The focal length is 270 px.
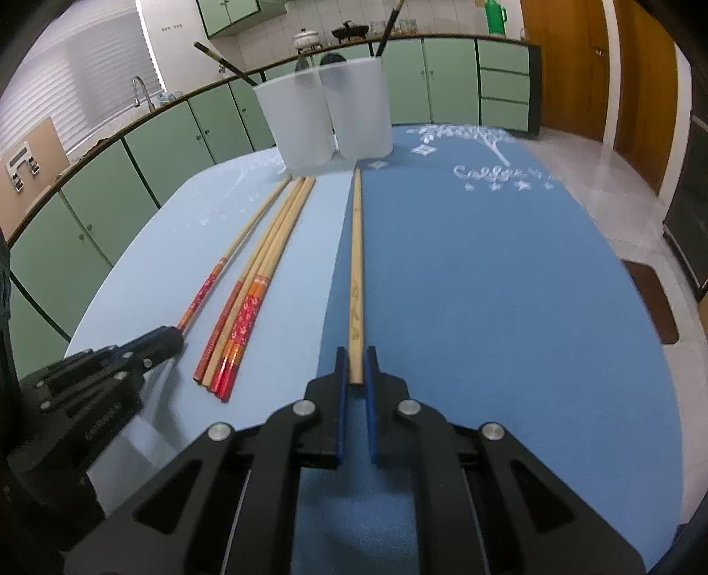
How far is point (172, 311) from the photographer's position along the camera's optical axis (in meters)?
0.189

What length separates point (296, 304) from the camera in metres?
0.167

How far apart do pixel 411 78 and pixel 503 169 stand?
72.90 inches

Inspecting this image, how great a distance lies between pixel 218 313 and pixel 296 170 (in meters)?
0.218

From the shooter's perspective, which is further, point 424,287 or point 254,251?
point 254,251

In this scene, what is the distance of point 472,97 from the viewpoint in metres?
1.425

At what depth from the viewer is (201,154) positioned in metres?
1.336

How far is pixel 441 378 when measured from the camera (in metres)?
0.119

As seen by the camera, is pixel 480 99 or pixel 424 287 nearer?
pixel 424 287

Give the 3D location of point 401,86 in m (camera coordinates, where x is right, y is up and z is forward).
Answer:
(0.333, 1.464, 1.537)

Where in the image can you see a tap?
(149,103)

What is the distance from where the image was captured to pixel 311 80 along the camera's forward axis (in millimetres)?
222

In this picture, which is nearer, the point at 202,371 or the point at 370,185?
the point at 202,371

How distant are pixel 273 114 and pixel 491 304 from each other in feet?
0.975

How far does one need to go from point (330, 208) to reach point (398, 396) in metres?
0.185

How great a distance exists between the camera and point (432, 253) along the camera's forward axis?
0.174 meters

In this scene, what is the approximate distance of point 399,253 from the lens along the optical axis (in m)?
0.180

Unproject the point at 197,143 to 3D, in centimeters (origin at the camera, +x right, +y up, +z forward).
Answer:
(-97.3, 90.0, 128.3)
